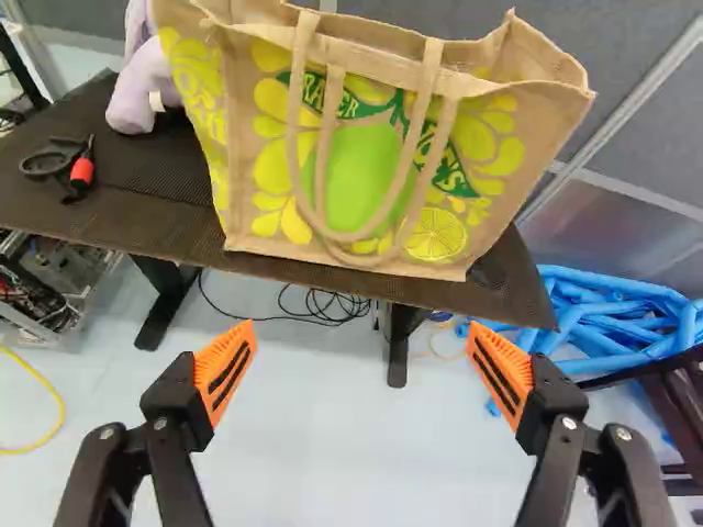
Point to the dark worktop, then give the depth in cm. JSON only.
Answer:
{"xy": [111, 210], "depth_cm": 41.5}

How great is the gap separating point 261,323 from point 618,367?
1415 mm

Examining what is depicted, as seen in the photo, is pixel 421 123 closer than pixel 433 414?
Yes

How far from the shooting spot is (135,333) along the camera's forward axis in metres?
0.899

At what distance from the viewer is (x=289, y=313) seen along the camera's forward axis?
1.050 meters

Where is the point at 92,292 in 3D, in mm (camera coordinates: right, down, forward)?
(-909, 62, 857)

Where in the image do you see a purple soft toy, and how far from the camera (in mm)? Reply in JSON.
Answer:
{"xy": [137, 99], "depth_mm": 458}

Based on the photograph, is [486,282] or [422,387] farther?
[422,387]

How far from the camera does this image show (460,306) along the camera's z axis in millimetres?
462

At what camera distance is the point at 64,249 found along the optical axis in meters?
0.723

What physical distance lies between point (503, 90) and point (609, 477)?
325 mm

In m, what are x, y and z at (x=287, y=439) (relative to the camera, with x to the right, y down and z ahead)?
(-0.236, 0.515, 0.808)

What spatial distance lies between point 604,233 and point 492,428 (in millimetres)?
915

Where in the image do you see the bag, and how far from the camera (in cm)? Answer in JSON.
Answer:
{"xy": [365, 165], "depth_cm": 37.6}

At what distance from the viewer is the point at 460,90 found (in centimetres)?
28.2

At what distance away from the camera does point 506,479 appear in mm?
850

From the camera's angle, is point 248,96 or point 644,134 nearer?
point 248,96

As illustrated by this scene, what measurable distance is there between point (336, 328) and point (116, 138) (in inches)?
32.48

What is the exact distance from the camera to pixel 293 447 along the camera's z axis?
0.800 m

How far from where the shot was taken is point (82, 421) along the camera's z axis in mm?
730
